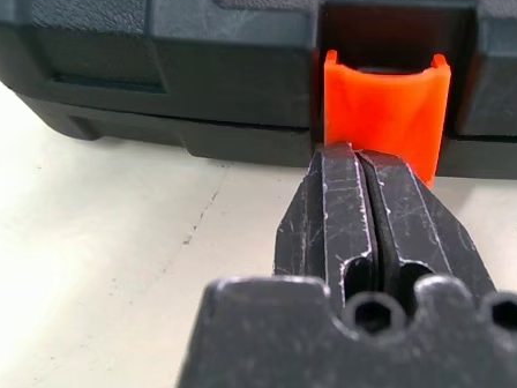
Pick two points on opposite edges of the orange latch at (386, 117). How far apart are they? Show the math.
Physical span ~ 2.8 cm
Opposite edges: (324, 115), (444, 119)
Span in pixels = sqrt((444 - 324)**2 + (119 - 115)**2) = 120 px
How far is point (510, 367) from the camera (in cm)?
4.4
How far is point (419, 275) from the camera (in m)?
0.06
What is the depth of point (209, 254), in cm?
13.1
